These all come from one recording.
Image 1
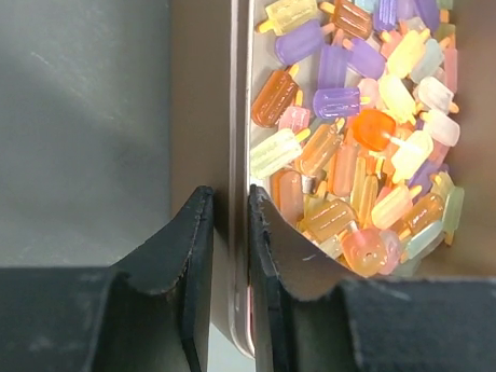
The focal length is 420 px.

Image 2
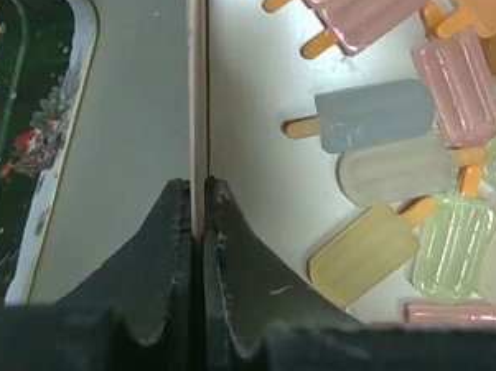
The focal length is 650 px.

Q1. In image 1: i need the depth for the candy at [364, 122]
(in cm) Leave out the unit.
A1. 21.4

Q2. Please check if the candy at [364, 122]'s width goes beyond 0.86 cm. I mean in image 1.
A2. Yes.

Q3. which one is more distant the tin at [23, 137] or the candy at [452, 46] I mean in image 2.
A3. tin

